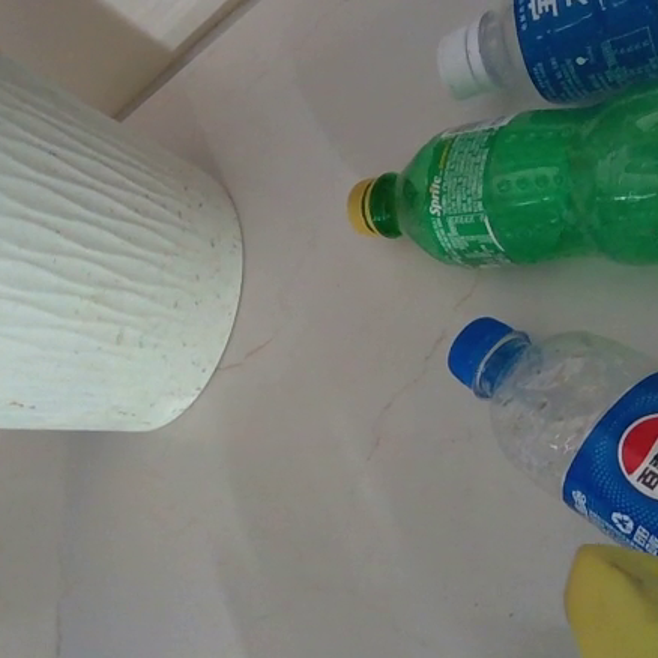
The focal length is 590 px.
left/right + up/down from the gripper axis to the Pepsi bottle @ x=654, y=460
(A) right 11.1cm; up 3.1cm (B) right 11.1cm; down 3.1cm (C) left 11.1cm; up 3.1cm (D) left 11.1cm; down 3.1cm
(B)
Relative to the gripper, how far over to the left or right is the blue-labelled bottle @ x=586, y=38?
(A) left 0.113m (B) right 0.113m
(B)
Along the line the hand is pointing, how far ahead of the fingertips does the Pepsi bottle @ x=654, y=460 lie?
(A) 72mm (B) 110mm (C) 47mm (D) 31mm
(A)
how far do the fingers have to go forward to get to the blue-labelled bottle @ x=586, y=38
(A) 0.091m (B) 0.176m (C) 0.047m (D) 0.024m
(B)
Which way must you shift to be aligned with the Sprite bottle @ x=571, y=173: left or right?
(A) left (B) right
(B)
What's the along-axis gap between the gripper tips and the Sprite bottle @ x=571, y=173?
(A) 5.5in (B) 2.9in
(A)
